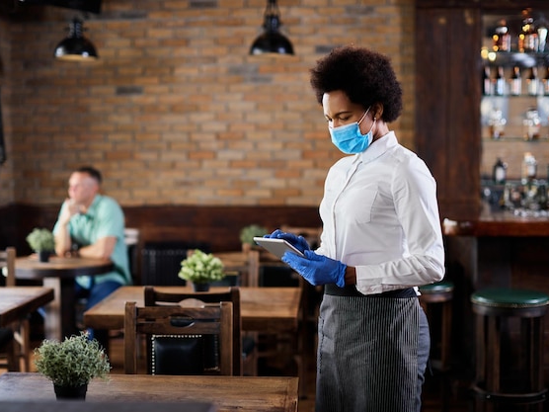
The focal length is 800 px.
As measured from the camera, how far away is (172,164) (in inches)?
283

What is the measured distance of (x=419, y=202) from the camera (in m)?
2.30

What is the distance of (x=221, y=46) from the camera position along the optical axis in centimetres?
707

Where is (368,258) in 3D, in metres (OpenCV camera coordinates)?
(0.28, 0.16, 2.41)

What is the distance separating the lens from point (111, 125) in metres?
7.20

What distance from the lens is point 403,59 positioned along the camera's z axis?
6965 millimetres

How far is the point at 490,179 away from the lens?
6.82 meters

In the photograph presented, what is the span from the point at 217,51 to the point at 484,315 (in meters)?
3.85

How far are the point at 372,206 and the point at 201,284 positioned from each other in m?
1.80

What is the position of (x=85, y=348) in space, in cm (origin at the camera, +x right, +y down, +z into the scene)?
(-51, 39, 217)

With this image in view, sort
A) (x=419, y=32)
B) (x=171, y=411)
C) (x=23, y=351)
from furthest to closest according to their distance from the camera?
1. (x=419, y=32)
2. (x=23, y=351)
3. (x=171, y=411)

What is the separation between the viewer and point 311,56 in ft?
23.0

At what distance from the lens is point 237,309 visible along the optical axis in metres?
3.15

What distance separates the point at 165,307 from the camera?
9.56ft

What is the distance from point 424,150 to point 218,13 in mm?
2168

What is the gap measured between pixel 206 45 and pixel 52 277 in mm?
2853

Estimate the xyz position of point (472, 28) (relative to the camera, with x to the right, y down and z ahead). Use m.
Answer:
(1.61, -1.45, 6.54)

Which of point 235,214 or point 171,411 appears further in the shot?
point 235,214

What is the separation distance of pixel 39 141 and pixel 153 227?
4.30 feet

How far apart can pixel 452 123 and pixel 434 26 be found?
0.80 m

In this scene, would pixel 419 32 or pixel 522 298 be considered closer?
pixel 522 298

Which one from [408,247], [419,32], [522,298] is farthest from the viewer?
[419,32]

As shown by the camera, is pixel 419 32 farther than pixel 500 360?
Yes
